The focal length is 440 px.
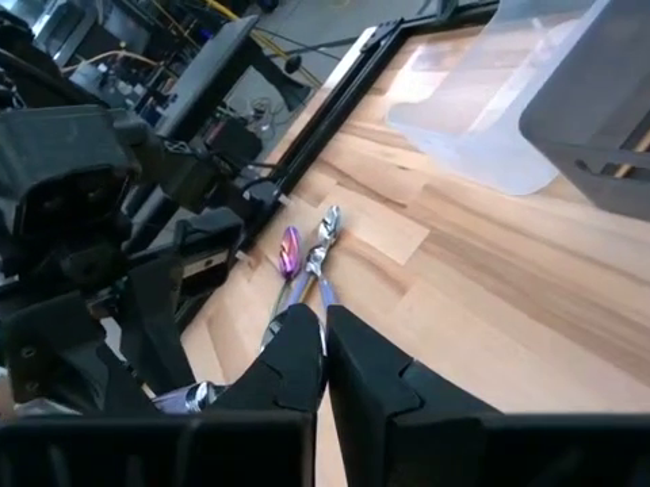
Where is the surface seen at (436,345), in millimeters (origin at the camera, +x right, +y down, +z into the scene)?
(85, 79, 345)

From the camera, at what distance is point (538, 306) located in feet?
1.009

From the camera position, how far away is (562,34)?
43.8 cm

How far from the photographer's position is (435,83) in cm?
56.0

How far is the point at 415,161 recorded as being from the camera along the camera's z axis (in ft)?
1.638

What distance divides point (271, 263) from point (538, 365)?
38.2 cm

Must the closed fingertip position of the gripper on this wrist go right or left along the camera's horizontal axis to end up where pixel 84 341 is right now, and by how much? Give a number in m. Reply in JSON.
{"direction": "left", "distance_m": 0.100}

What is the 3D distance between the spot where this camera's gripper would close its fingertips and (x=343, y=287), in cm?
35.6

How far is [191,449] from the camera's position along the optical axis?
0.109ft

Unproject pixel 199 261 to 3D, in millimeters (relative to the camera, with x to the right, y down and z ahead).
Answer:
(-74, 11, 251)

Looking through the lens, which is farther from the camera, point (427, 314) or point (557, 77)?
point (427, 314)

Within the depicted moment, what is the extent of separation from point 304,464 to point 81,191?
0.582ft

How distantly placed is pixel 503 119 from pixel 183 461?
1.036 feet

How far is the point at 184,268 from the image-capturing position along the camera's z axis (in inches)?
9.55

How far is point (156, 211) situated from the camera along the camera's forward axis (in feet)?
3.453

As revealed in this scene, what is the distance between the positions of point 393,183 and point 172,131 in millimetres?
698

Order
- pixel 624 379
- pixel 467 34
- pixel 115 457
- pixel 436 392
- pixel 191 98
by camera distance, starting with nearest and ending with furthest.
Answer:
pixel 115 457 → pixel 436 392 → pixel 624 379 → pixel 467 34 → pixel 191 98

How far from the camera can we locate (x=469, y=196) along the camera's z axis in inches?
16.13

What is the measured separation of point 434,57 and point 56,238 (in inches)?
21.47

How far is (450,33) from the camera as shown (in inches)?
23.62

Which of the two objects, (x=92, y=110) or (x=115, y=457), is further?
(x=92, y=110)

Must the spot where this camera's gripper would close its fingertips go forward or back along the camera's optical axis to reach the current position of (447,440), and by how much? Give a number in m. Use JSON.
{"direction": "back", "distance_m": 0.063}

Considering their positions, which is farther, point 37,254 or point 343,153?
point 343,153

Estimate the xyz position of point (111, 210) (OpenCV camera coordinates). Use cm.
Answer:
(-10.3, -1.6, 20.3)

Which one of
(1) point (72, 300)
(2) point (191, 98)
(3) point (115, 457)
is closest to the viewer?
(3) point (115, 457)

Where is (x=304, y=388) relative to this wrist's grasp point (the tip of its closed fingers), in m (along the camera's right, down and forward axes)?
(-0.003, 0.002, -0.046)

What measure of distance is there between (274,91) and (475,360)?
12.239 feet
